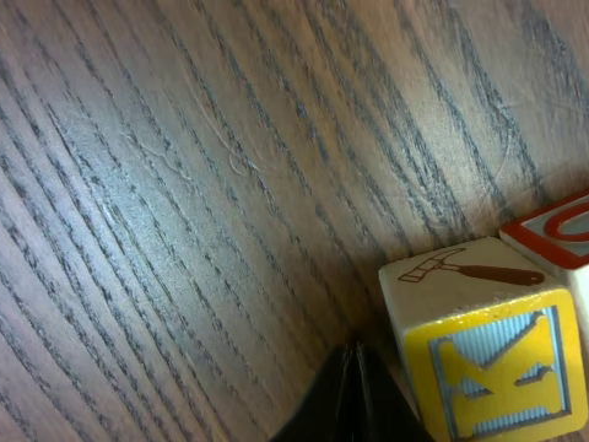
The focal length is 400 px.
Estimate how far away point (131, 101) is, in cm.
8.4
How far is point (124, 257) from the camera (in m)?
0.092
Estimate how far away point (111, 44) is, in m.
0.081
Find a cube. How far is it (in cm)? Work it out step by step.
Location: (481, 311)
Edge pixels: (406, 367), (575, 321)
Apparent span = √((575 − 406)² + (367 − 321)²) = 175 px
Physical span ≈ 3.0 cm
Distance = focal length × physical span / apparent span = 400 × 3.0 / 175 = 6.9 cm
